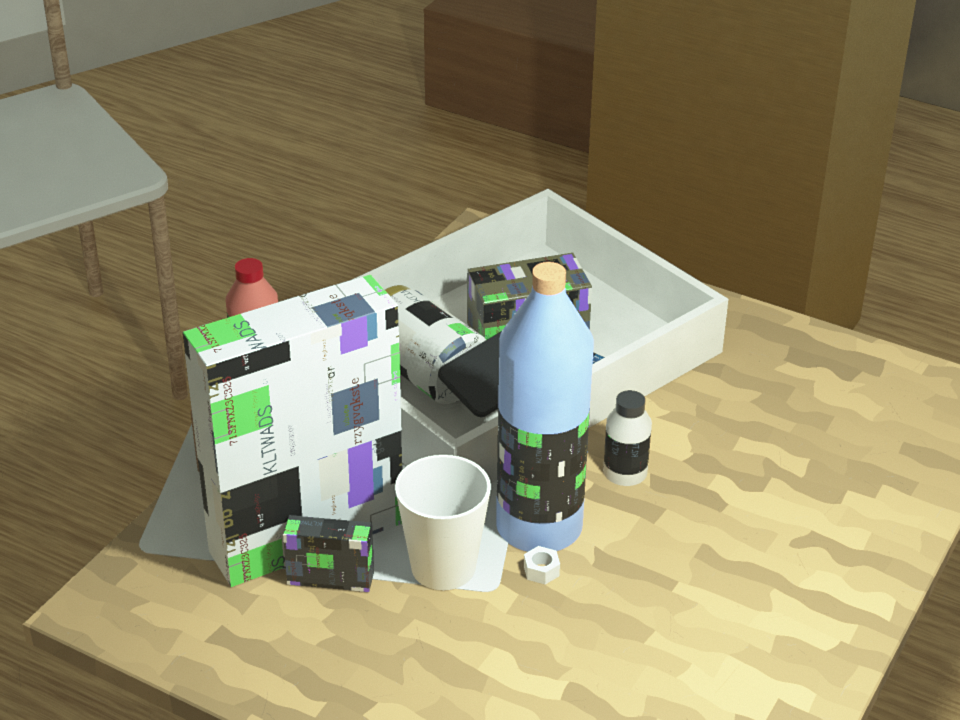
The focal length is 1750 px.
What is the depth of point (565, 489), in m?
1.701
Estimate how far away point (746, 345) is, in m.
2.020
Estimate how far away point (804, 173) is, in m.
2.830
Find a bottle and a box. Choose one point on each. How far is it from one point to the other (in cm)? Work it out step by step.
Bottle: at (543, 417), depth ≈ 163.8 cm
Box: at (329, 553), depth ≈ 167.4 cm
Offset in the image plane ≈ 24.2 cm
Depth offset = 167.4 - 163.8 = 3.6 cm
Distance = √(offset in the image plane² + depth offset²) = √(24.2² + 3.6²) = 24.5 cm
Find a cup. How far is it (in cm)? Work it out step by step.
Position in the image: (446, 538)
Edge pixels: (436, 455), (462, 585)
Size in pixels = √((462 - 436)² + (585 - 455)²) = 133 px
Real size ≈ 12.9 cm
Depth = focal length × real size / size in pixels = 1750 × 12.9 / 133 = 169.7 cm
